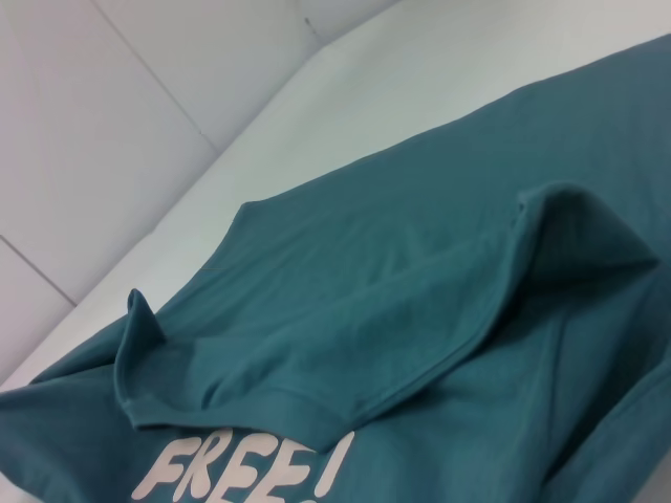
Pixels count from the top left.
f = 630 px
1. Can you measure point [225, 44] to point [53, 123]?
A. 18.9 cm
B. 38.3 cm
B. 38.3 cm
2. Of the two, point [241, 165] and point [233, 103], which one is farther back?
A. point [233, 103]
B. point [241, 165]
A. point [233, 103]
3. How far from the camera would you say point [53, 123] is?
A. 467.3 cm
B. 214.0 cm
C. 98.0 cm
C. 98.0 cm
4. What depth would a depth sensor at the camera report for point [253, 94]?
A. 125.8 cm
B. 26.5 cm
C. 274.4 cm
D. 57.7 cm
A. 125.8 cm
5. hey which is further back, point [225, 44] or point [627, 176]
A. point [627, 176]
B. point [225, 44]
B. point [225, 44]
